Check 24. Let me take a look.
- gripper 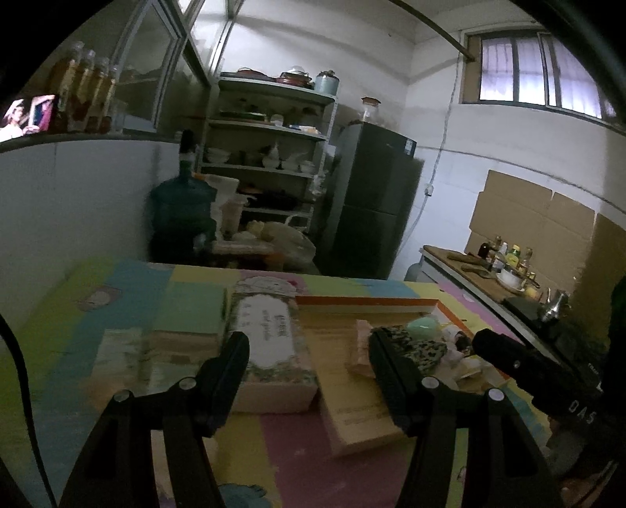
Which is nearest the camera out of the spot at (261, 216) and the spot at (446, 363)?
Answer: spot at (446, 363)
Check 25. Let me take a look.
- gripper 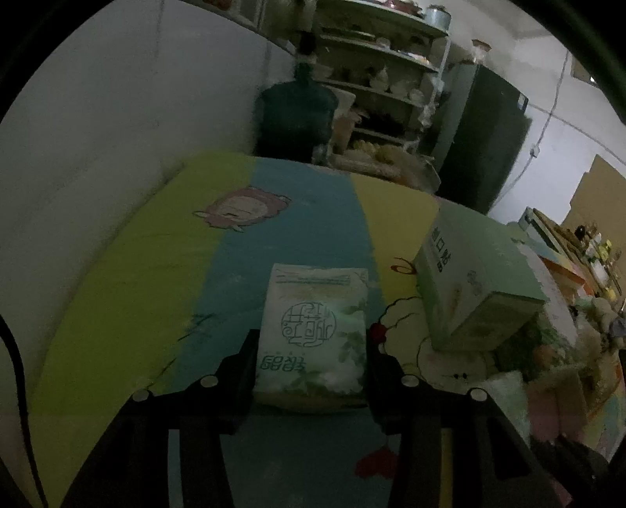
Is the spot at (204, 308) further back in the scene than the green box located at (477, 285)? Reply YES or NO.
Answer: YES.
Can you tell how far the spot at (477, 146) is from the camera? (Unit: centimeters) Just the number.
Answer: 130.9
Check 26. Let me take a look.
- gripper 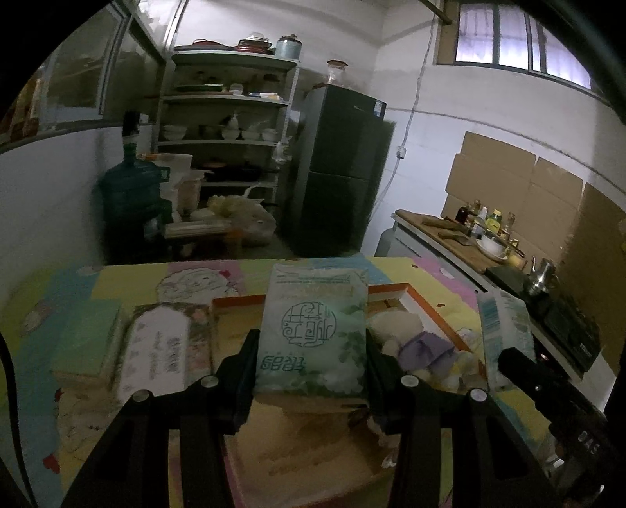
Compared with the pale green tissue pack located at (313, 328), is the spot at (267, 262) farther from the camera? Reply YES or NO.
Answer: YES.
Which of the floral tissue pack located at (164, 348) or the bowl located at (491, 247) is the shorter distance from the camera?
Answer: floral tissue pack
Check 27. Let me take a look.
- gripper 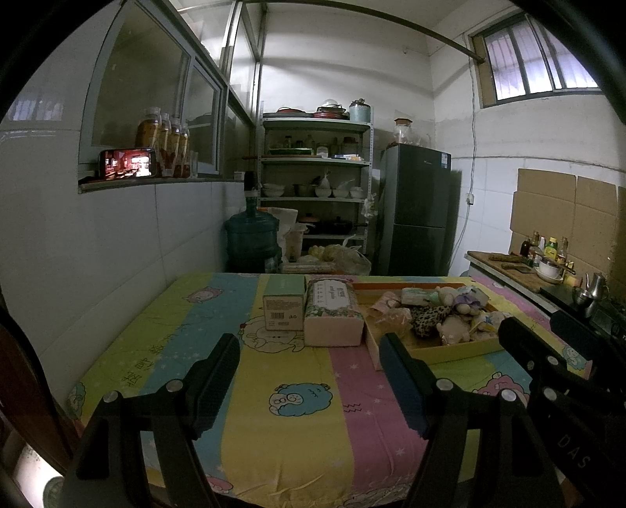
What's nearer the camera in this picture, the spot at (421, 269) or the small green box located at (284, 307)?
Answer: small green box located at (284, 307)
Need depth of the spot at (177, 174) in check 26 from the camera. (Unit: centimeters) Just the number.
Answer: 100.8
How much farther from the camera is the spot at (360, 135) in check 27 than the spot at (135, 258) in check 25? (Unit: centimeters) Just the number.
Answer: 194.2
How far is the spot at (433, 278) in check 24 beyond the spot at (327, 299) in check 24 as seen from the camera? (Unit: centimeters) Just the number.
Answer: 83.1
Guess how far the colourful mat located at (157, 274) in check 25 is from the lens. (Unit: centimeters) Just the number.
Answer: 15.4
